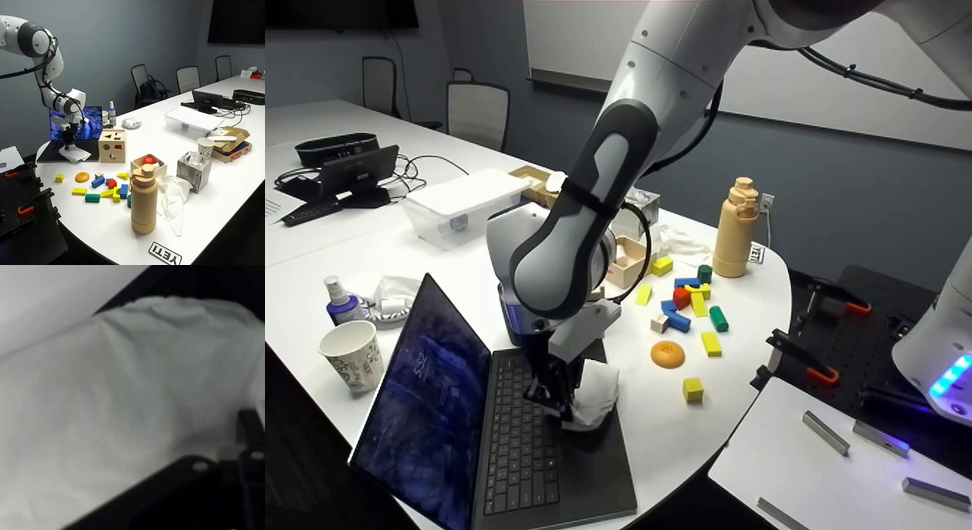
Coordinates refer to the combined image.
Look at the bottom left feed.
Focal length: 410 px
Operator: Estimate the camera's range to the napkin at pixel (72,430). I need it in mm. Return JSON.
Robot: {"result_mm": 169}
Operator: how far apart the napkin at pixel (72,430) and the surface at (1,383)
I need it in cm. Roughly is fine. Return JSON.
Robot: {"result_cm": 3}
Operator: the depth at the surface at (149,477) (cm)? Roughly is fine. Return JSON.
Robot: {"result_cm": 12}
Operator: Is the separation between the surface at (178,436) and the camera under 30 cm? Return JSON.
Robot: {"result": true}
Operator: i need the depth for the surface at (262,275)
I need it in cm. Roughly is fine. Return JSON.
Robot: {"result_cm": 19}
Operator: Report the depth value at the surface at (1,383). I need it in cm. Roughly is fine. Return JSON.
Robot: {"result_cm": 17}
